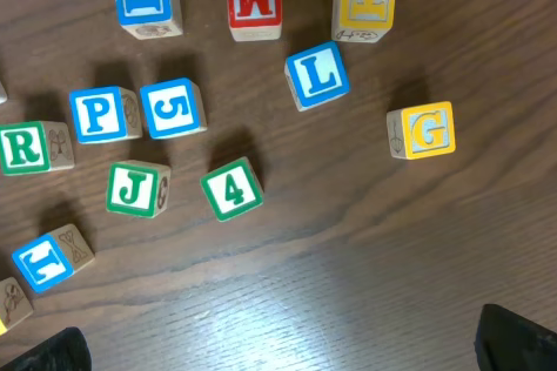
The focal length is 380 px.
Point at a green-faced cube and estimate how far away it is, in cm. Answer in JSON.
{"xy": [34, 146], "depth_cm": 22.5}
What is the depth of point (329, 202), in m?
0.262
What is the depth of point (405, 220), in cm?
26.4
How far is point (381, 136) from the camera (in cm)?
25.4
